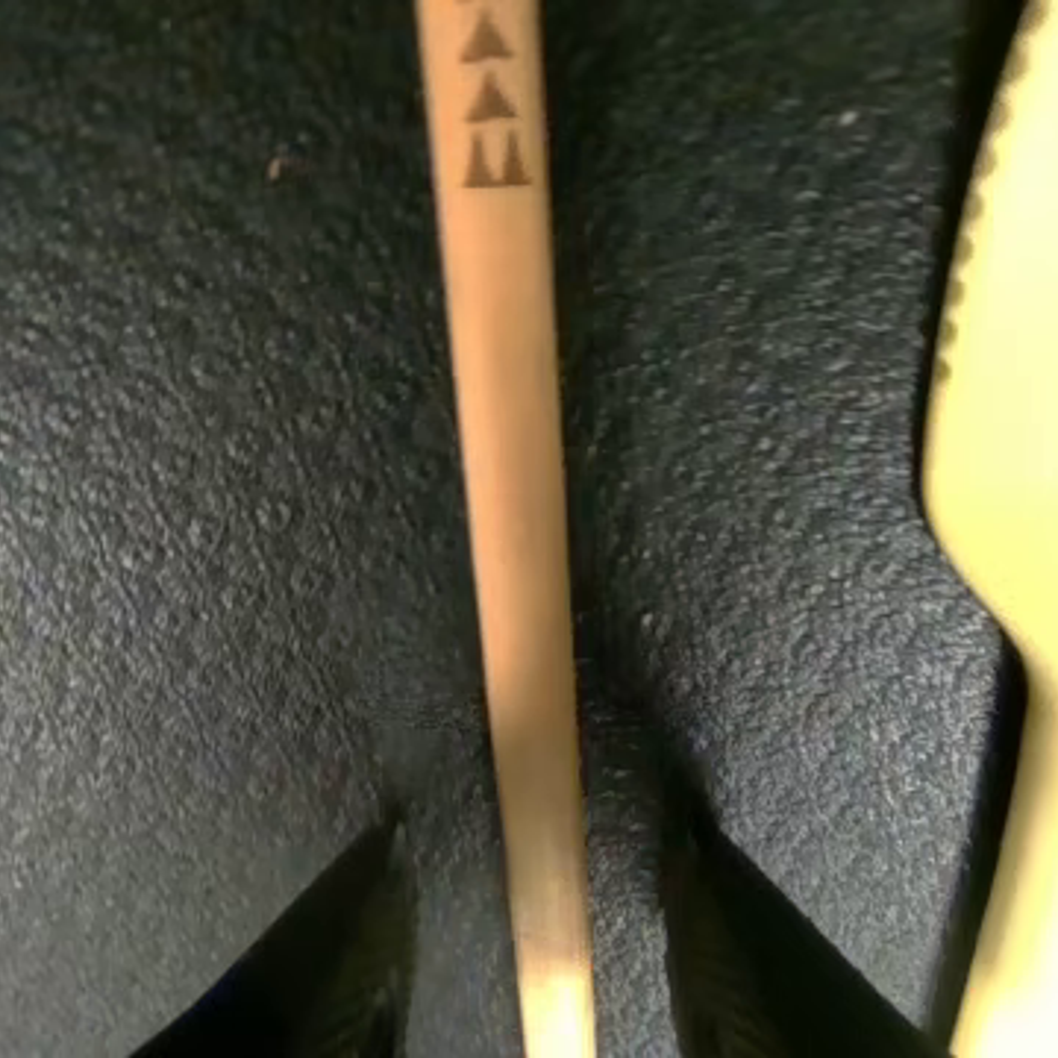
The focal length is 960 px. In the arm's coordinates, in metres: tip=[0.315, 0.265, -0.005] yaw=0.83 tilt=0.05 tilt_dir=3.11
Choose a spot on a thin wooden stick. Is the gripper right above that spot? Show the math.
Thin wooden stick: at (542, 789)
Where the gripper would land: (536, 876)
Gap right in the image ≈ 0.001 m
Gap up in the image ≈ 0.013 m
Image right, in the arm's axes = (cos(yaw), sin(yaw)) = (cos(0.83), sin(0.83)) = (0.675, 0.738)
Image up, in the arm's axes = (-sin(yaw), cos(yaw)) = (-0.738, 0.675)
Move = gap right * image right + gap up * image up = 0.001 * (0.675, 0.738) + 0.013 * (-0.738, 0.675) = (-0.009, 0.010) m
New position = tip + move = (0.315, 0.265) + (-0.009, 0.010) = (0.306, 0.275) m
Length of the move = sqrt((-0.009)^2 + 0.010^2) = 0.013 m
Lined up (within 0.02 m)? 0.013 < 0.02, so yes
